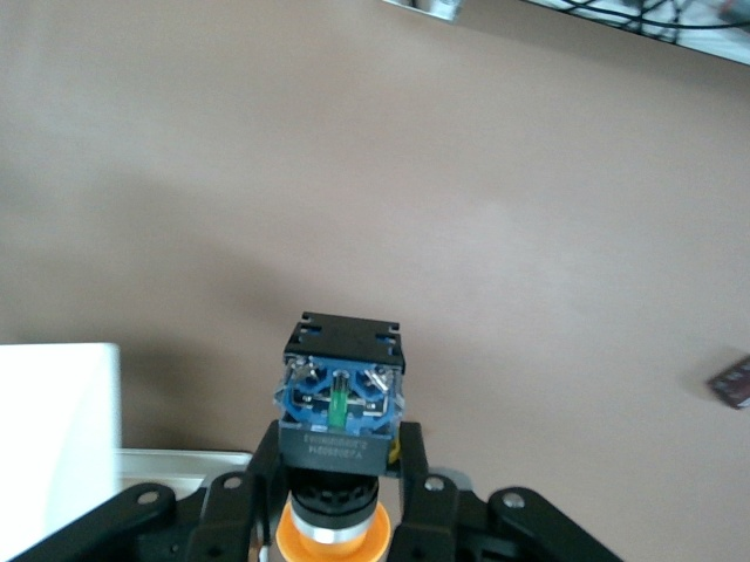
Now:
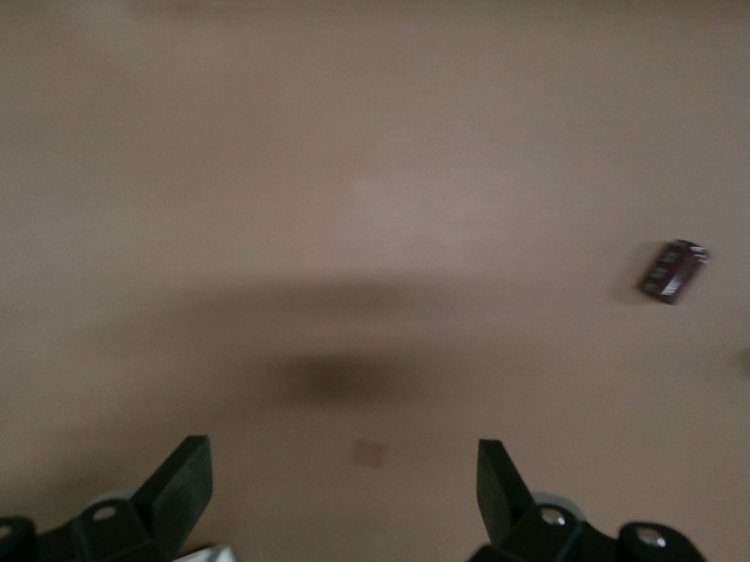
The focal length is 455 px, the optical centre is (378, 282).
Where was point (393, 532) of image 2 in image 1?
hidden
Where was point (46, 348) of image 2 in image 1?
[193, 237]
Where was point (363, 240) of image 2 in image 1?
[482, 250]
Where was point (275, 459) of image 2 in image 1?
hidden
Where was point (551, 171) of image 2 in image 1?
[666, 253]
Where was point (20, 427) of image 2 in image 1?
[147, 292]
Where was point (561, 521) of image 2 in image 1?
on the gripper
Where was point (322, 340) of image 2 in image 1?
[414, 318]
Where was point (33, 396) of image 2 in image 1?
[167, 271]
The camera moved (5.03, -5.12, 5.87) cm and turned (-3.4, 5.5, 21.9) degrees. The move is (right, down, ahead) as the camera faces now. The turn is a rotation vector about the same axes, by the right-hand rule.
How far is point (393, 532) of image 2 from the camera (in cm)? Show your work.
Match in image 1: hidden, so can't triangulate
Depth by eye ≈ 43.4 cm
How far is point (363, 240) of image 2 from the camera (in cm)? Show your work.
Match in image 1: (482, 250)
Lens distortion: small
With the camera's turn undone = (482, 250) rotated by (3.4, -5.5, -21.9) degrees = (414, 196)
Disparity in x = 414 - 363 = 51 px
Pixels from centre = 414 - 378 = 36 px
Depth = (focal length × move right - pixels from centre × move ahead) / disparity = (455 × 5.03 - 36 × 5.87) / 51 = (2288.65 - 211.32) / 51 = 2077.33 / 51 = 40.7 cm
